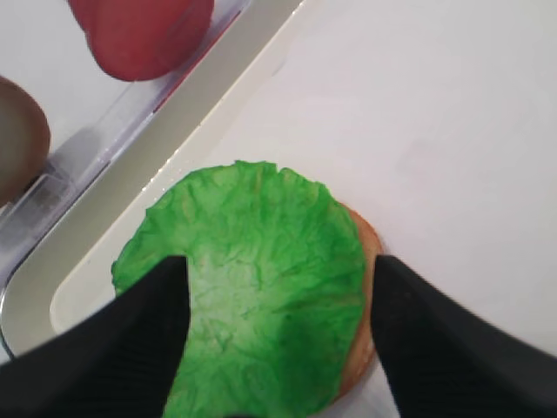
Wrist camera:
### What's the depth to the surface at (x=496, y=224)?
186 mm.

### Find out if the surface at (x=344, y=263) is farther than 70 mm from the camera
Yes.

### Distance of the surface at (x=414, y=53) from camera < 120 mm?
No.

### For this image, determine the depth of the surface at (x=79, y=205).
224 mm.

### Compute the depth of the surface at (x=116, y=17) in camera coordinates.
201 mm.

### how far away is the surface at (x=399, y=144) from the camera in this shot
210 mm.

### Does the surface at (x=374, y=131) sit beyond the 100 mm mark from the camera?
Yes.

